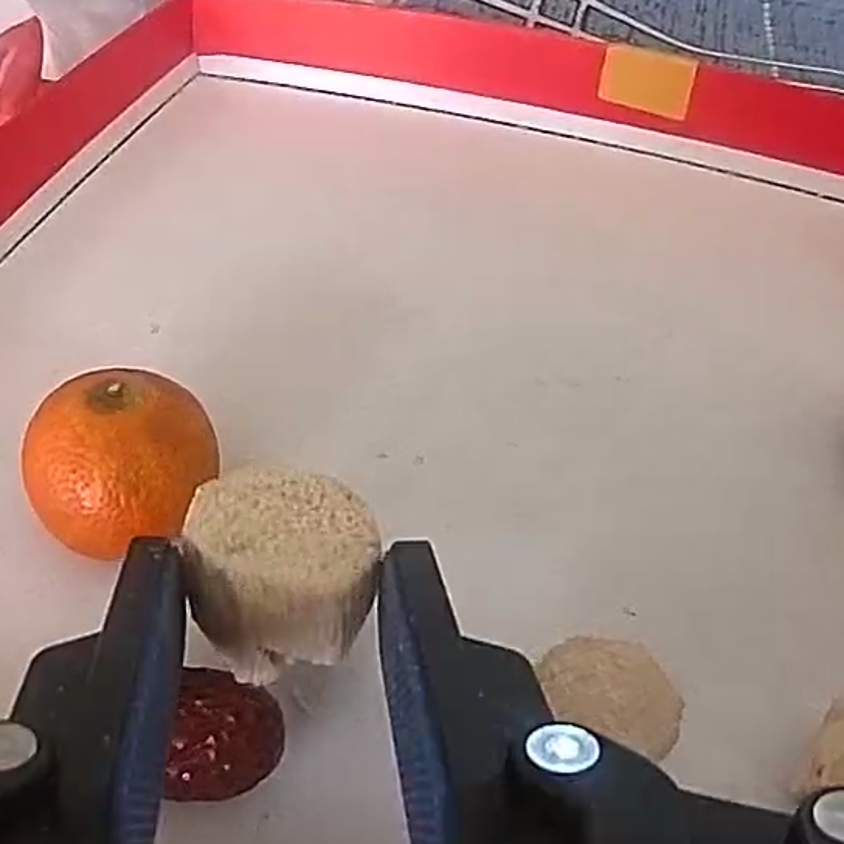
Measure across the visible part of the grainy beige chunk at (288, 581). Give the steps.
True size ~ 2.5 cm
Edge pixels: (260, 469), (309, 665)
Size in pixels = sqrt((309 - 260)**2 + (665 - 469)**2) = 202 px
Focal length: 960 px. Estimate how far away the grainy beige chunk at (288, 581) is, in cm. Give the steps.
Distance = focal length * true size / size in pixels = 960 * 2.5 / 202 = 11.9 cm
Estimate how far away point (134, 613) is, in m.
0.098
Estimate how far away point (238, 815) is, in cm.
11.8
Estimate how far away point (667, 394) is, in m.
0.172
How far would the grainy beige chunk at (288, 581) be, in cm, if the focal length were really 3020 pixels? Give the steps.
Distance = focal length * true size / size in pixels = 3020 * 2.5 / 202 = 37.4 cm
